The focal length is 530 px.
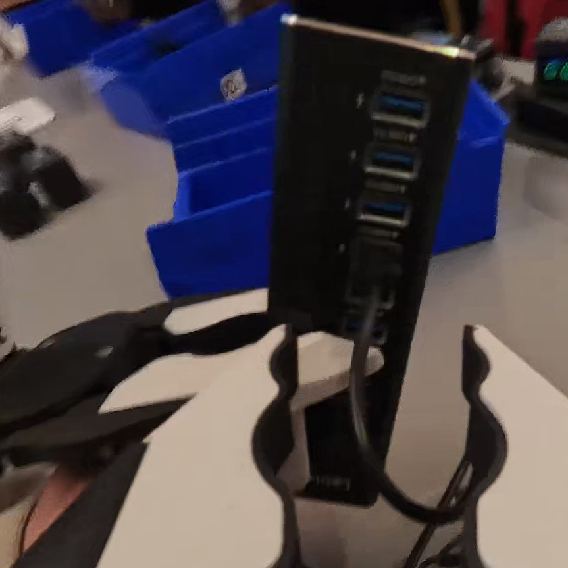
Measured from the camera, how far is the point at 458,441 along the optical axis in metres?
0.308

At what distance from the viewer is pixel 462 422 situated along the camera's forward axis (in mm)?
319

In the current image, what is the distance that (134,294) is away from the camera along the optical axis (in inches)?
22.49

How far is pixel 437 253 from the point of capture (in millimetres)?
466

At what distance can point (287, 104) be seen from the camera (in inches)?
6.33

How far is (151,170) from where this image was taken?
2.708 feet
